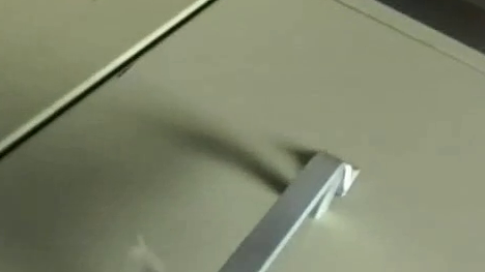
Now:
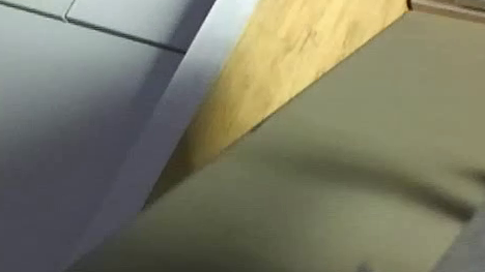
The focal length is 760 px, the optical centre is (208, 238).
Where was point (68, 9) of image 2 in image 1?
out of view
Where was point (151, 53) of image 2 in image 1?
out of view
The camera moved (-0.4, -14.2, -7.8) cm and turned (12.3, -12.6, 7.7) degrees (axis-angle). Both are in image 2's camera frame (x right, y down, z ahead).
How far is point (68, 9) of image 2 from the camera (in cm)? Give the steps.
In image 1: out of view, so can't triangulate
Depth by eye ≈ 53.0 cm
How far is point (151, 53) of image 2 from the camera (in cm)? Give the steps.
In image 1: out of view, so can't triangulate
Depth by eye ≈ 49.7 cm
